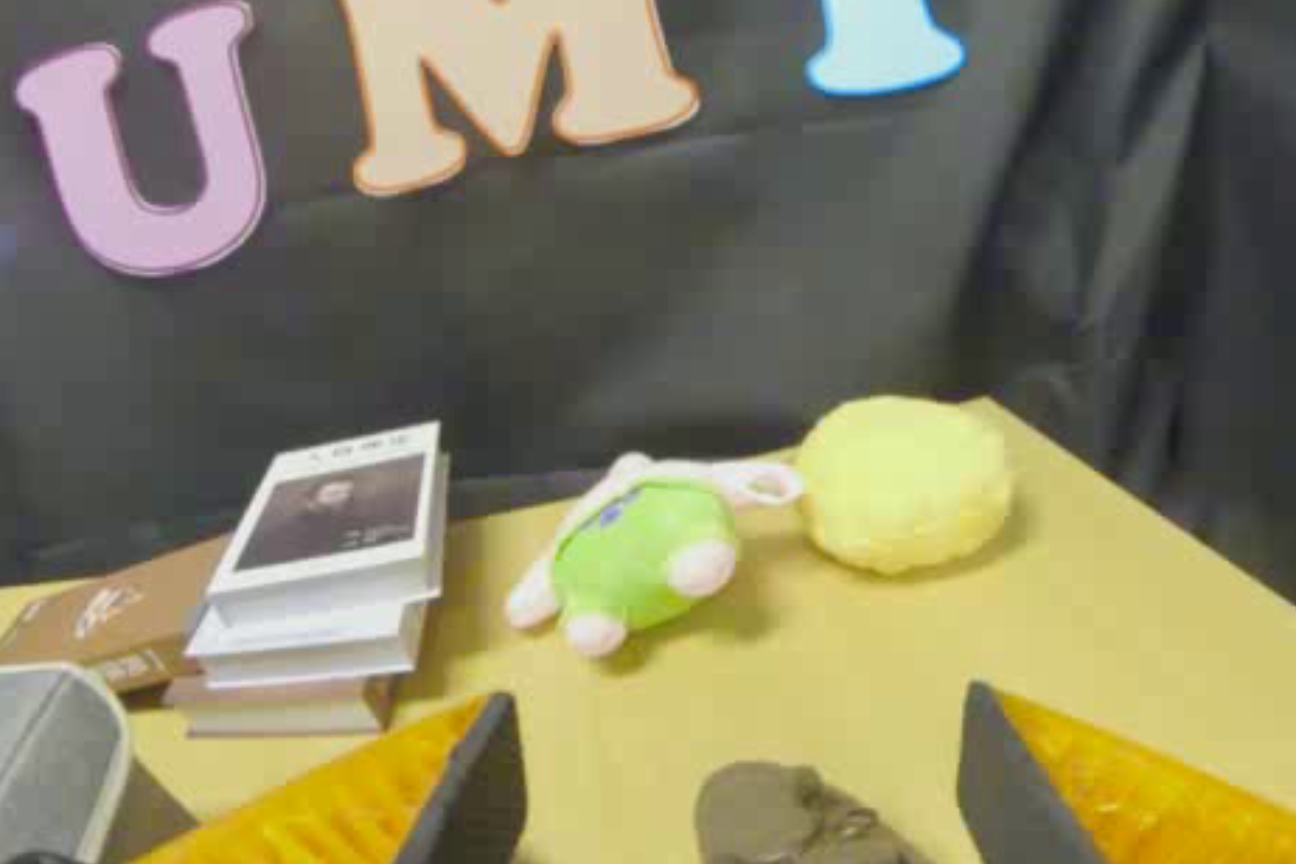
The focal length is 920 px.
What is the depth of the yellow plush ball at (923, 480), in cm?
67.9
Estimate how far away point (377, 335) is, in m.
0.97
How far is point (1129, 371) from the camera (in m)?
1.06
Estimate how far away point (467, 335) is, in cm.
99.6
